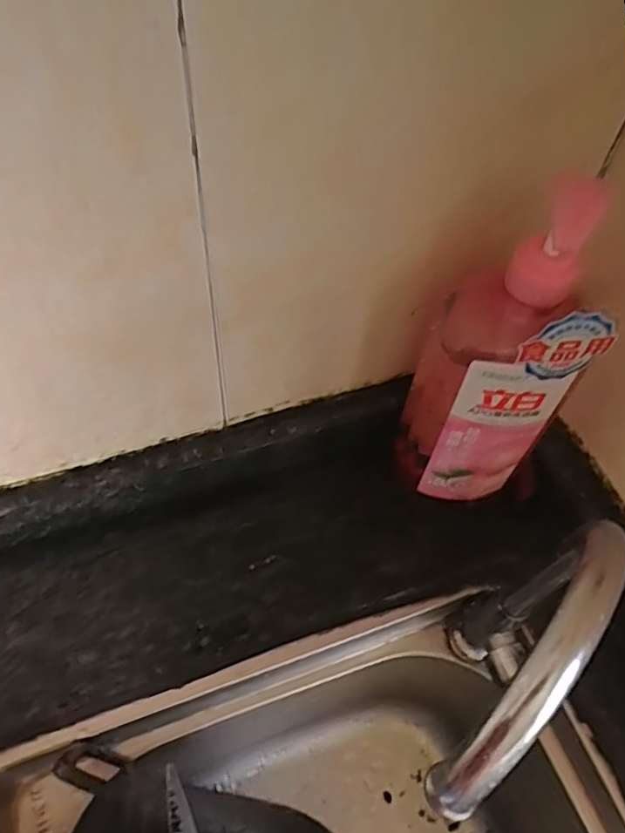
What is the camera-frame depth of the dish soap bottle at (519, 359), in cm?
39.6
